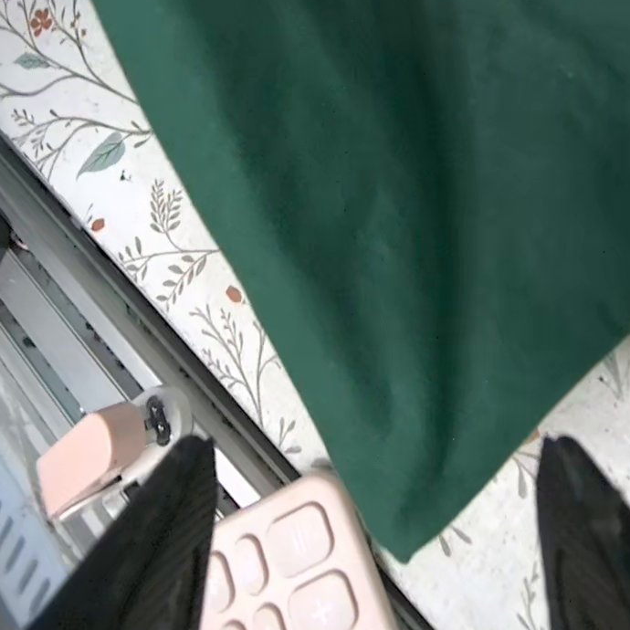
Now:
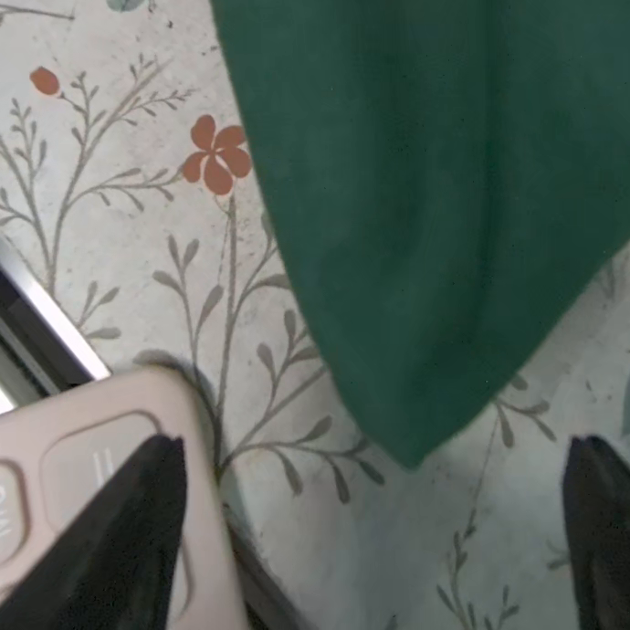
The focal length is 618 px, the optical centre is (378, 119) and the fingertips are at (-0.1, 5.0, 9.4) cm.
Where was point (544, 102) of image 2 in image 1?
[506, 280]
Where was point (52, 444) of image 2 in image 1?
[271, 524]
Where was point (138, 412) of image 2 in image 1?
[312, 502]
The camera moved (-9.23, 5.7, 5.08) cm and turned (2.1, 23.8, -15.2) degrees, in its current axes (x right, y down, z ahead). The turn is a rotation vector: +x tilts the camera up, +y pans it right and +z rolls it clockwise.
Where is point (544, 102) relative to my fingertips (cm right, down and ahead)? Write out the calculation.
Same point in image 1: (506, 280)
Lens distortion: small
Without the rotation = (506, 280) rotated by (-2.1, -23.8, 15.2) degrees = (197, 301)
Disparity in x = 197 - 544 = -347 px
Pixels from centre = 197 - 378 = -181 px
Depth = (focal length * move right - pixels from centre * move ahead) / disparity = (618 * (-9.23) - (-181) * 5.08) / (-347) = (-5704.14 - (-919.48)) / (-347) = -4784.66 / (-347) = 13.8 cm
Right of the camera = (x - centre x) * depth / focal length = (544 - 378) * 13.8 / 618 = 3.7 cm
Down from the camera = (y - centre y) * depth / focal length = (102 - 119) * 13.8 / 618 = -0.4 cm
Offset = (right, down, depth) - fingertips = (3.7, -0.4, 13.8) - (-0.1, 5.0, 9.4) = (3.8, -5.4, 4.4) cm
Between the fingers? no
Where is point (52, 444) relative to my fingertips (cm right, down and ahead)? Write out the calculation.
Same point in image 1: (271, 524)
Lens distortion: small
Without the rotation = (271, 524) rotated by (-2.1, -23.8, 15.2) degrees = (-185, 564)
Disparity in x = -185 - 52 = -237 px
Pixels from centre = -185 - 378 = -563 px
Depth = (focal length * move right - pixels from centre * move ahead) / disparity = (618 * (-9.23) - (-563) * 5.08) / (-237) = (-5704.14 - (-2860.04)) / (-237) = -2844.1 / (-237) = 12.0 cm
Right of the camera: about -6.3 cm
Down from the camera: about 5.9 cm
Offset = (right, down, depth) - fingertips = (-6.3, 5.9, 12.0) - (-0.1, 5.0, 9.4) = (-6.2, 0.9, 2.6) cm
Between the fingers? no
